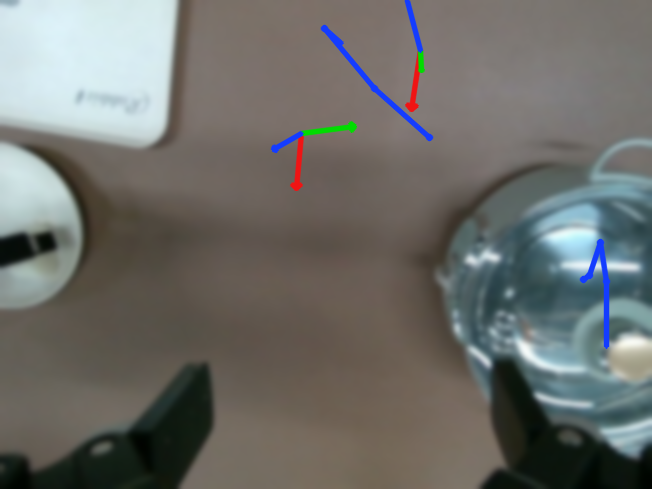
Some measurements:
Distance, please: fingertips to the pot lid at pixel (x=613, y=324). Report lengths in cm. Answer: 26.2
